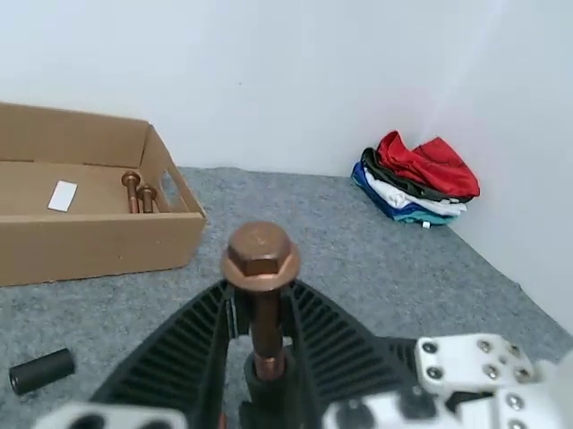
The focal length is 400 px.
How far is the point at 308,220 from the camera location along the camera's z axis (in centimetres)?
57.7

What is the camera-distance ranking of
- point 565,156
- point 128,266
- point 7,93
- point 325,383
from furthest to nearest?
point 565,156 > point 7,93 > point 128,266 > point 325,383

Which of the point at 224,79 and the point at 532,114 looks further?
the point at 532,114

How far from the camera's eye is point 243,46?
516 millimetres

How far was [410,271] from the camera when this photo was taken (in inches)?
22.50

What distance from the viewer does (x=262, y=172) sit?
65.0 centimetres

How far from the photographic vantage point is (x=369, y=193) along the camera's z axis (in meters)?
0.724

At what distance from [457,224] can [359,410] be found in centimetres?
74.4

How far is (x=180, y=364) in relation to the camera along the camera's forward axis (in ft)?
0.297

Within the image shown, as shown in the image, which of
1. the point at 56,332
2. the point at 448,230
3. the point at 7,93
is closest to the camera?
the point at 56,332

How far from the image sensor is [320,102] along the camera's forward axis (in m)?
0.636

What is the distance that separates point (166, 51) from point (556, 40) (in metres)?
0.576

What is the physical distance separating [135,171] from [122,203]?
7.2 centimetres

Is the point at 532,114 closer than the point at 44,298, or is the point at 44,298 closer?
the point at 44,298

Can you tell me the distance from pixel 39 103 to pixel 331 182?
1.479 feet

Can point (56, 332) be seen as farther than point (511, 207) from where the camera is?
No

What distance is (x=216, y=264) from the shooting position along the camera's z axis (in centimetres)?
42.7

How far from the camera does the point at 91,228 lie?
317 millimetres

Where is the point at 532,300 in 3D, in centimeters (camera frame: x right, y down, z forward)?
(39.1, 13.6, 64.2)

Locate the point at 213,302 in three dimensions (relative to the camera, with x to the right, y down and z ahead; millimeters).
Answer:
(-20, 24, 113)

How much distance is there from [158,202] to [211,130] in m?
0.152

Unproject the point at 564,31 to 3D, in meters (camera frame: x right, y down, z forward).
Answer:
(0.422, -0.277, 0.606)

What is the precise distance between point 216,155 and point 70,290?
30.7 cm
